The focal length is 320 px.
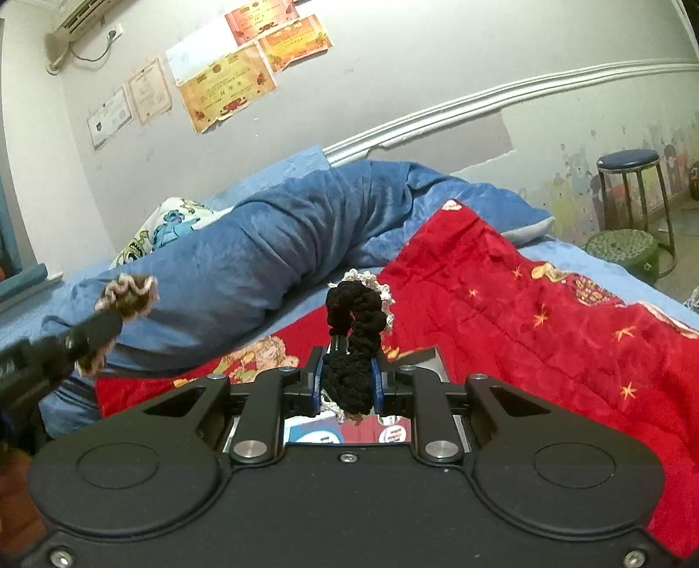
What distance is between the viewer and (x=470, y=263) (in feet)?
1.842

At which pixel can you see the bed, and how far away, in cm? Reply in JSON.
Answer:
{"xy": [586, 262], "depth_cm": 45.2}

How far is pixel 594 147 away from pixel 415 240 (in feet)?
3.811

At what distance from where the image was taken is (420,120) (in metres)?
1.103

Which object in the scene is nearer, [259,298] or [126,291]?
[126,291]

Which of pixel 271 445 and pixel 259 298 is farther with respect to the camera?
pixel 259 298

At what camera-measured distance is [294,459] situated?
0.055m

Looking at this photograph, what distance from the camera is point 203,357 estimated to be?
2.304ft

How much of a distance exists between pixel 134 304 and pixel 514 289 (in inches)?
18.18

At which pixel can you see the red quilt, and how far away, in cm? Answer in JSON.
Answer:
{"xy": [524, 306], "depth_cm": 39.8}

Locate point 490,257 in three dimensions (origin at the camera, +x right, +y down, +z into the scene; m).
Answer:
(0.250, -0.031, 0.532)

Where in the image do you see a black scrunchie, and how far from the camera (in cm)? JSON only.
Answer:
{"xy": [356, 332], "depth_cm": 13.0}

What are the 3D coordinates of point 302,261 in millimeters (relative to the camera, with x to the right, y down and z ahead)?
(-108, -33, 783)

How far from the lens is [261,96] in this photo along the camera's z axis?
1.099 meters

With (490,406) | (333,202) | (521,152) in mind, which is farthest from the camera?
(521,152)

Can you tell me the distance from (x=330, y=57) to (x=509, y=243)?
0.987 metres

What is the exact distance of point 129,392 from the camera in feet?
1.922

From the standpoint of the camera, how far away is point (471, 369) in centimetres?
34.9

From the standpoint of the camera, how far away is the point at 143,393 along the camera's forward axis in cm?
59.3

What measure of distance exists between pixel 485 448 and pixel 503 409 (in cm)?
1.7
